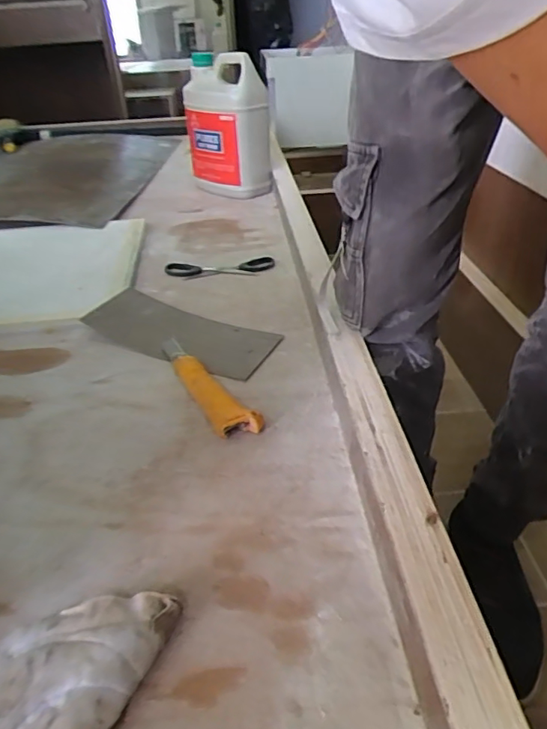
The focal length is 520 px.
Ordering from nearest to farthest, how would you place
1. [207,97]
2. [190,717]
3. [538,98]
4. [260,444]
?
[538,98] → [190,717] → [260,444] → [207,97]

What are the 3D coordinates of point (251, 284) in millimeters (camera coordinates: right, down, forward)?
(-31, -113, 726)

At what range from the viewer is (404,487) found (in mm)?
353

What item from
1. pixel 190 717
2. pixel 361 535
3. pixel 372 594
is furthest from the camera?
pixel 361 535

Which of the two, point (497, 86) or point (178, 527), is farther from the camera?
point (178, 527)

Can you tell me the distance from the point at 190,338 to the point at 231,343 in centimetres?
5.3

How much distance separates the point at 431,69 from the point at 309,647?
407 millimetres

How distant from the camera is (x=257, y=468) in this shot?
17.04 inches

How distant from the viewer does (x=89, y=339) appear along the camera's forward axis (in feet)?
2.05

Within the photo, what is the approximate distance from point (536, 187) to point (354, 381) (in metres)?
0.58

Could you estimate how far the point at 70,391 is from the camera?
52.1cm

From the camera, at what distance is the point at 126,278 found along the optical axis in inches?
28.34

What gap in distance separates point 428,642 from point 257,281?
21.30 inches

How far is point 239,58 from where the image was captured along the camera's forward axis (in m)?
0.95

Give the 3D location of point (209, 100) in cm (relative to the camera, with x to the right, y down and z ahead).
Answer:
(-12.6, -52.0, 102.3)

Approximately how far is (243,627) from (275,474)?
5.09 inches

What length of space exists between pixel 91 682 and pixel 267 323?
431 mm

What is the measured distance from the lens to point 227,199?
107.3 centimetres

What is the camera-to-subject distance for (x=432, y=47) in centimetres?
20.0

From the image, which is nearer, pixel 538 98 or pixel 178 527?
pixel 538 98

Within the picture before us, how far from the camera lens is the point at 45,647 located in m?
0.30

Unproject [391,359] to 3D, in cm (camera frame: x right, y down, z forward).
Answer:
(12.2, -0.5, 53.5)

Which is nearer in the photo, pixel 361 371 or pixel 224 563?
pixel 224 563
